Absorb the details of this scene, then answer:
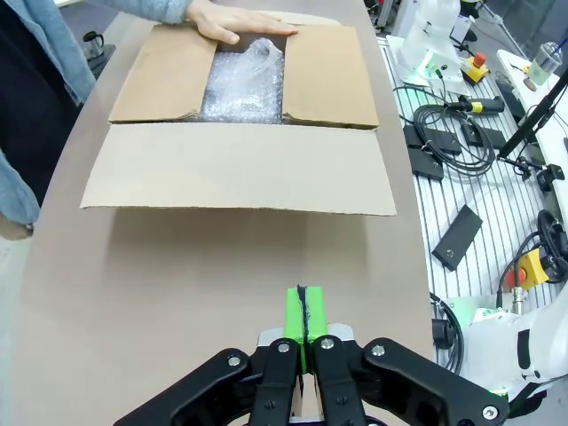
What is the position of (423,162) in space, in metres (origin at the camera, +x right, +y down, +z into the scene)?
(0.316, -0.121, 0.666)

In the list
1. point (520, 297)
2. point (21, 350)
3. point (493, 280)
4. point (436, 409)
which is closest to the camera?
point (436, 409)

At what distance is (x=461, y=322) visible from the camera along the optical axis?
511 mm

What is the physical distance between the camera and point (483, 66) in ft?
2.653

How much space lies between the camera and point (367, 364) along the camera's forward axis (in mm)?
93

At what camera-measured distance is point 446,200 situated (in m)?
0.647

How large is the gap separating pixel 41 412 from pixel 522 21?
4.638 metres

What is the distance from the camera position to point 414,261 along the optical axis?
1.388 ft

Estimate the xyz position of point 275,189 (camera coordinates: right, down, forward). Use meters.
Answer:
(-0.007, -0.028, 0.324)

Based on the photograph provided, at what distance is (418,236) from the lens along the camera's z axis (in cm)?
44.0

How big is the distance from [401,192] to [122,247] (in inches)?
16.32

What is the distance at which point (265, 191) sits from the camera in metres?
0.321

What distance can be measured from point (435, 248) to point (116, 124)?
58.5 cm

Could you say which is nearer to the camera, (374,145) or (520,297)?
(374,145)

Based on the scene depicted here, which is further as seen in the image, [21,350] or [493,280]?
[493,280]

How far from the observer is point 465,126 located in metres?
0.738

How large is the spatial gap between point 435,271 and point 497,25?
13.770 ft

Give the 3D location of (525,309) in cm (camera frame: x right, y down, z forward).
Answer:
(53.4, 20.2, 54.1)

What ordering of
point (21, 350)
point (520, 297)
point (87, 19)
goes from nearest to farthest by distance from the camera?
point (21, 350)
point (520, 297)
point (87, 19)

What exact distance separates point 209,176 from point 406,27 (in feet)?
7.184

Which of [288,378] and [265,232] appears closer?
[288,378]

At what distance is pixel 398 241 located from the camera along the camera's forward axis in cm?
43.4

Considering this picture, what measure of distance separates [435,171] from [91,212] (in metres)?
0.677
